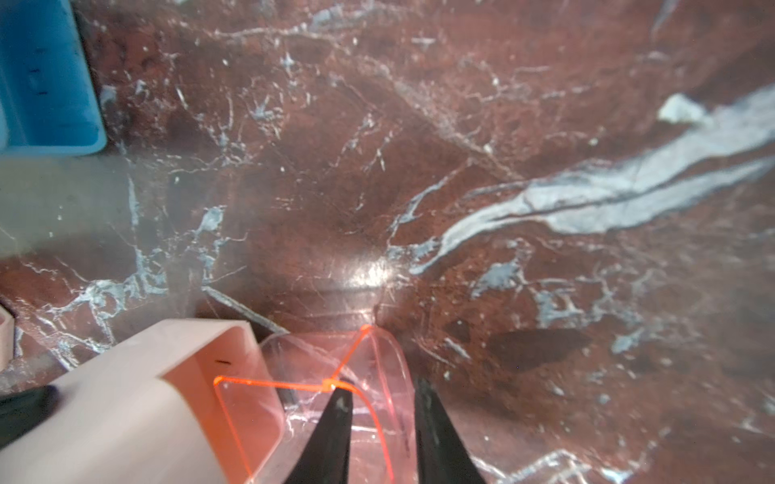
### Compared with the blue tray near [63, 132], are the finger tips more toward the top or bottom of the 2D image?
The finger tips are closer to the bottom edge than the blue tray near [63, 132].

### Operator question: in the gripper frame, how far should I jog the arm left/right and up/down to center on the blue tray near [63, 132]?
Go 5.1 inches to the left and 2.9 inches up.

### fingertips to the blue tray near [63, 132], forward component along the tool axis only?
It's 2.0 inches.

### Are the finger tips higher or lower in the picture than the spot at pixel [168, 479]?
In the picture, the finger tips appear higher than the spot at pixel [168, 479].

